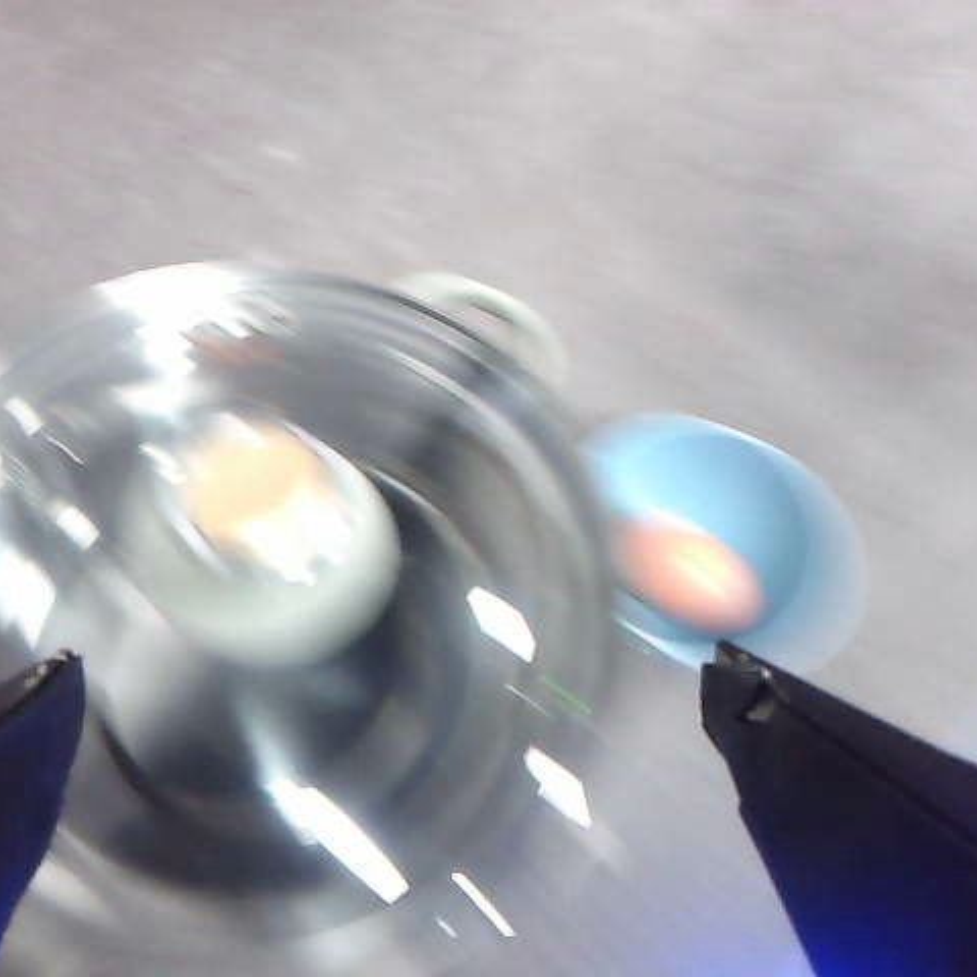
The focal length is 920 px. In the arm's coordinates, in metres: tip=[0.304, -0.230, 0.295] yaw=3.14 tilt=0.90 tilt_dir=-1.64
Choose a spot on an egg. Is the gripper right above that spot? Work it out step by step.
Egg: at (674, 564)
Spot straight below the gripper: (341, 918)
Gap right in the picture ~ 0.143 m
Gap up in the picture ~ 0.139 m
Picture right, in the arm's axes = (cos(yaw), sin(yaw)) = (cos(3.14), sin(3.14)) = (-1.000, 0.002)
Picture up, in the arm's axes = (-sin(yaw), cos(yaw)) = (-0.002, -1.000)
Move = gap right * picture right + gap up * picture up = 0.143 * (-1.000, 0.002) + 0.139 * (-0.002, -1.000) = (-0.143, -0.139) m
Target = tip + move = (0.304, -0.230) + (-0.143, -0.139) = (0.161, -0.369) m
Length of the move = sqrt((-0.143)**2 + (-0.139)**2) = 0.199 m
Lined up (within 0.02 m)? 0.199 >= 0.02, so no
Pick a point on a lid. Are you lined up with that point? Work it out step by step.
Lid: at (298, 513)
Spot straight below the gripper: (341, 918)
Gap right in the picture ~ -0.020 m
Gap up in the picture ~ 0.077 m
Picture right, in the arm's axes = (cos(yaw), sin(yaw)) = (cos(3.14), sin(3.14)) = (-1.000, 0.002)
Picture up, in the arm's axes = (-sin(yaw), cos(yaw)) = (-0.002, -1.000)
Move = gap right * picture right + gap up * picture up = -0.020 * (-1.000, 0.002) + 0.077 * (-0.002, -1.000) = (0.020, -0.077) m
Target = tip + move = (0.304, -0.230) + (0.020, -0.077) = (0.324, -0.307) m
Length of the move = sqrt(0.020**2 + (-0.077)**2) = 0.080 m
Lined up (within 0.02 m)? 0.080 >= 0.02, so no
